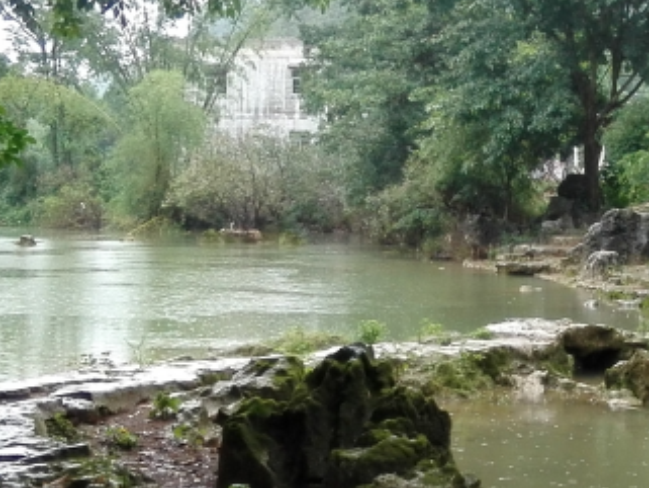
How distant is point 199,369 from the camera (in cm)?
1337

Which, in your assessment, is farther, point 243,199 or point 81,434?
point 243,199

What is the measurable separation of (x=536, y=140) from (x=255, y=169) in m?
17.2

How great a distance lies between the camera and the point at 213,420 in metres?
11.2

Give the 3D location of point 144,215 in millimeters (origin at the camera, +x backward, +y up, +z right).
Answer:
(-55680, 1062, -6718)

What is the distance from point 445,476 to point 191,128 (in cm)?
4812

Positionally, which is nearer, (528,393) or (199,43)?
(528,393)

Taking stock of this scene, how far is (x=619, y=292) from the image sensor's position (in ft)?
79.6

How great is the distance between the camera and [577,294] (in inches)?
1007

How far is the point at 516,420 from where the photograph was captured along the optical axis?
39.3ft

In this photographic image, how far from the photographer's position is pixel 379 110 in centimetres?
4055

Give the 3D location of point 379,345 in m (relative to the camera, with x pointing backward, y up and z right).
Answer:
(-14.44, -1.01, 0.55)

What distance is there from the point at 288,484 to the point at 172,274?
21.6 m

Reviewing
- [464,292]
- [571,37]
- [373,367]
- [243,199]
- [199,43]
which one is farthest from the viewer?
[199,43]

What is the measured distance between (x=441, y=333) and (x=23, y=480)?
26.9ft

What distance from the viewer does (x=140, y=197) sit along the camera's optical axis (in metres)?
55.8

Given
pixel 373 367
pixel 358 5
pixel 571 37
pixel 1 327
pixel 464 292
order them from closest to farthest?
1. pixel 373 367
2. pixel 1 327
3. pixel 464 292
4. pixel 571 37
5. pixel 358 5

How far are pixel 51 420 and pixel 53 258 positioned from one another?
2675 centimetres

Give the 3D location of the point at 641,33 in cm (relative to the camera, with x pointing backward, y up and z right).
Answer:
(-3207, 478, 719)

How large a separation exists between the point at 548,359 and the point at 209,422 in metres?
4.24

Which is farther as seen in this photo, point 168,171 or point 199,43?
point 199,43

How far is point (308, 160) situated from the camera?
4947 cm

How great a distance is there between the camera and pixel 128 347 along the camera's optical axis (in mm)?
16659
